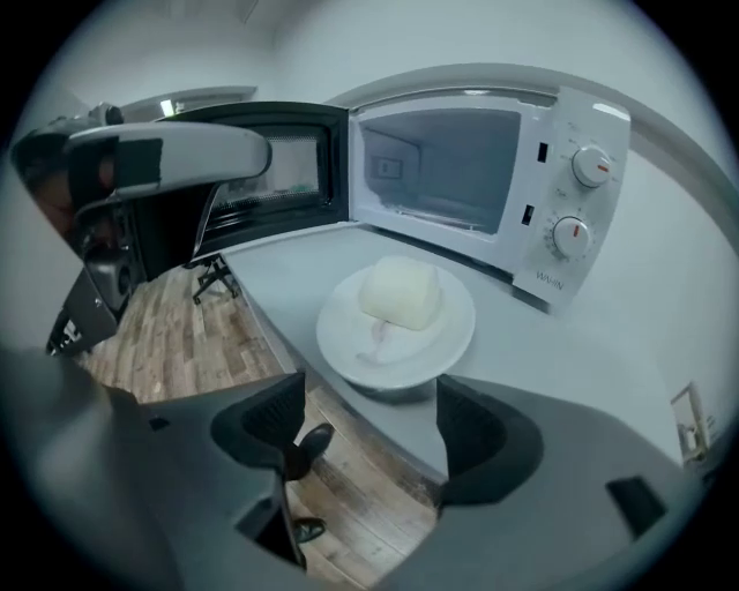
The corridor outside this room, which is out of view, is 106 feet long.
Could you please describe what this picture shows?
A fisheye view past two dark gripper jaws shows a pale, rounded item on a plate, with an open microwave behind it on a light-coloured surface and a wood-look floor below.
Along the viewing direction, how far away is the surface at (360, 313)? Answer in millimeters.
139 millimeters.
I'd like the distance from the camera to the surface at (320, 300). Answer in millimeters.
181 millimeters.
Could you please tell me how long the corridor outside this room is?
106 feet long
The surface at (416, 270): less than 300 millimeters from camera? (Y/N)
Y.
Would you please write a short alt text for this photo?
A gripper's view of a plate of food in front of an open microwave.
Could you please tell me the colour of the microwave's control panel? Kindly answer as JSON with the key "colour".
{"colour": "white"}
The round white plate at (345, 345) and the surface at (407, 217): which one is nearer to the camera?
The round white plate at (345, 345).
